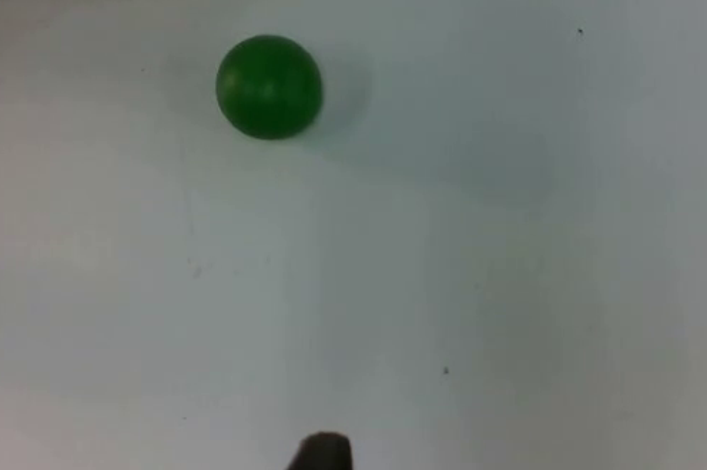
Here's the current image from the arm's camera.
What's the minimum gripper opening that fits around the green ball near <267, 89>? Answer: 4.5 cm
